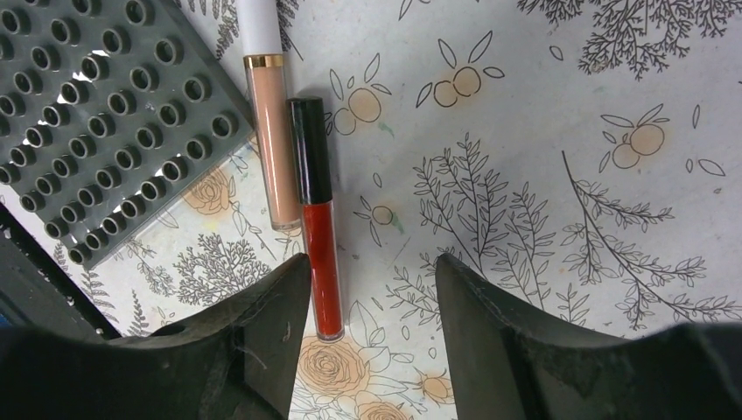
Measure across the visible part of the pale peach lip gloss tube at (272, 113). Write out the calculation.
Real size ≈ 1.2 cm
Edge pixels: (254, 116), (287, 112)
Size in pixels = √((287 − 254)² + (116 − 112)²) = 33 px
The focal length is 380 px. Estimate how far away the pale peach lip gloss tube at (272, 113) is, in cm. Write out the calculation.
Depth = focal length × real size / size in pixels = 380 × 1.2 / 33 = 13.8 cm
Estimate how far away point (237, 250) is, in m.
0.176
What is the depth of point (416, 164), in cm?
14.2
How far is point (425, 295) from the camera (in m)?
0.162
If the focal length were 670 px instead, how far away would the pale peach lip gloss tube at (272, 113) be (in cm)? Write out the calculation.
Depth = focal length × real size / size in pixels = 670 × 1.2 / 33 = 24.4 cm
